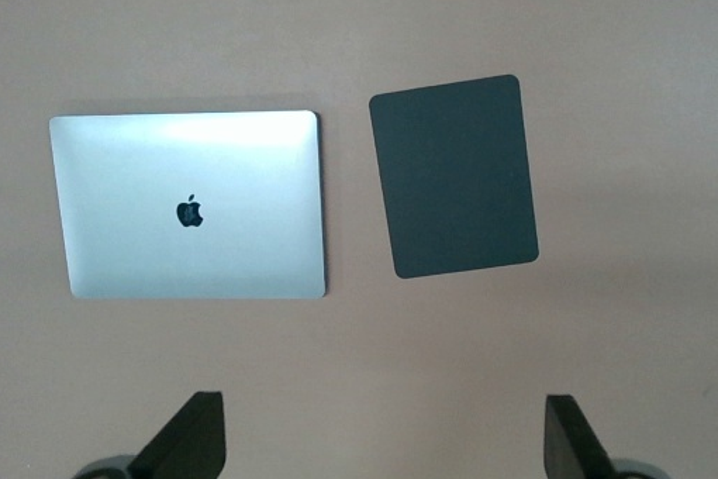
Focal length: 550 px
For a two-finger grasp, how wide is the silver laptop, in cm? Roughly 21.1 centimetres
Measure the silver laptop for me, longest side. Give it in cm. Roughly 30.5 centimetres
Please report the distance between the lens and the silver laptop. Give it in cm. Roughly 61.7 centimetres
